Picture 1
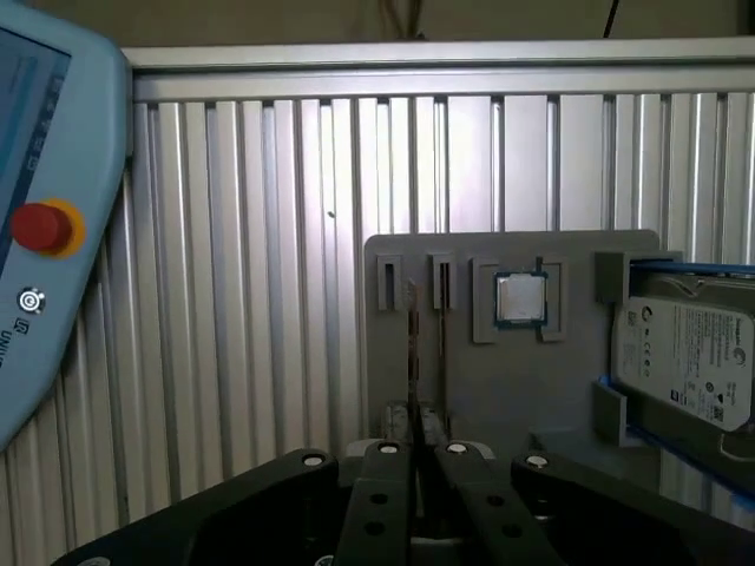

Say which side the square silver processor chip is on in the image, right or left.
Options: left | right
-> right
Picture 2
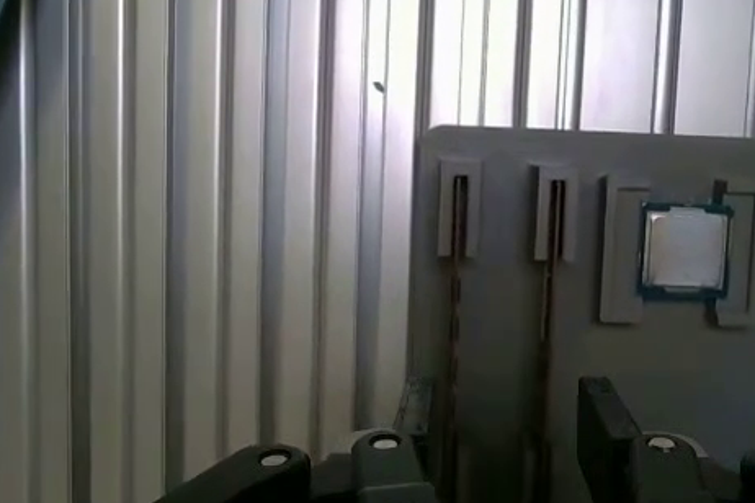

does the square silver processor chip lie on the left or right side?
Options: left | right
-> right
